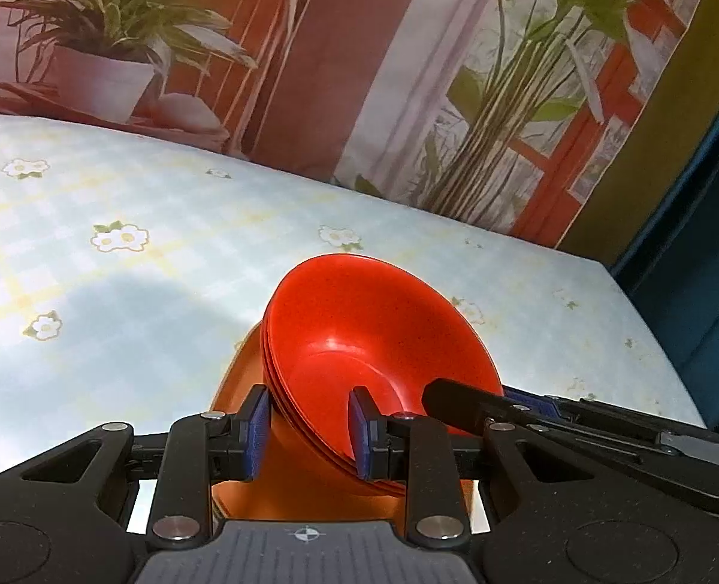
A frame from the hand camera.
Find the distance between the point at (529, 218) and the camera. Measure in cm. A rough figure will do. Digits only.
66

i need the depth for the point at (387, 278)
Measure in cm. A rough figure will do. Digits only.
22

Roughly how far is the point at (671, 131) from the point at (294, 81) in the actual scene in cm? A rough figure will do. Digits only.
65

